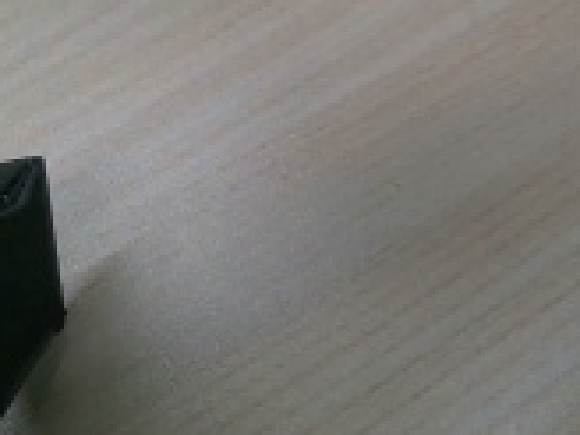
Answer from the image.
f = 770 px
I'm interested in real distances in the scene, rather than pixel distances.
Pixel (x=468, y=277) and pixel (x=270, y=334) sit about 3 centimetres from each other.
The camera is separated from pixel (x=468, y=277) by 11 centimetres.
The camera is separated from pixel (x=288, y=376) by 10 centimetres.
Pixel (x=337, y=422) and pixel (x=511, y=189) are 4 centimetres apart.
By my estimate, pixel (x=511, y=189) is 11 centimetres from the camera.
